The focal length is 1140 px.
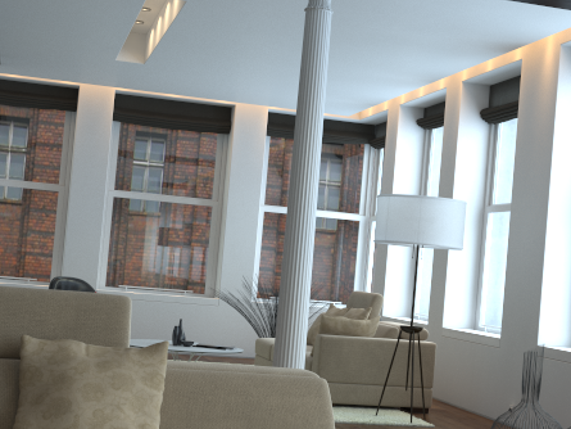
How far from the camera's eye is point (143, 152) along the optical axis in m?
13.8

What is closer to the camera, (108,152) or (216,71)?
(216,71)

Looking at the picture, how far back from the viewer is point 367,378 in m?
9.23

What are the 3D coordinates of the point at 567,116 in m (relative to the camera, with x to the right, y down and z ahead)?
(2.18, -0.76, 8.71)

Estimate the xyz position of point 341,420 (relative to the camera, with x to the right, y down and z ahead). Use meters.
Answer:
(0.42, 1.52, 8.35)

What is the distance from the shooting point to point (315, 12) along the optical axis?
21.5 ft

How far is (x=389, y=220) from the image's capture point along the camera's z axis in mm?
8581

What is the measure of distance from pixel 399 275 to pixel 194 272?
2723mm

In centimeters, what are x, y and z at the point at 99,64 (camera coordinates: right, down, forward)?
(-188, -151, 1167)

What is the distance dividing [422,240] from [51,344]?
4.76 metres

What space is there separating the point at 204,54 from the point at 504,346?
384 cm

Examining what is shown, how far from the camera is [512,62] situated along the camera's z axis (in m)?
9.58

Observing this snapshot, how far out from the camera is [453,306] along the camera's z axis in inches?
418

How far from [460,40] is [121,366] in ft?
18.3

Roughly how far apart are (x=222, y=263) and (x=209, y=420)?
9.45 metres

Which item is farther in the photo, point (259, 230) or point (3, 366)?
point (259, 230)

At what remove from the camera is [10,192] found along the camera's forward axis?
527 inches

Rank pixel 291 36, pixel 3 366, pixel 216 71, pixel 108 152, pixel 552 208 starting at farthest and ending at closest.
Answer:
pixel 108 152, pixel 216 71, pixel 291 36, pixel 552 208, pixel 3 366

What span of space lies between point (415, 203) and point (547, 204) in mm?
1059

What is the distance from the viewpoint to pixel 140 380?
158 inches

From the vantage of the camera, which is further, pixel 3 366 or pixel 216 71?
pixel 216 71

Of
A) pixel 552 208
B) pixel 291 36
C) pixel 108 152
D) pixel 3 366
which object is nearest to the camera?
pixel 3 366

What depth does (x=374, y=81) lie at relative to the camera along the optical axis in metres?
11.1
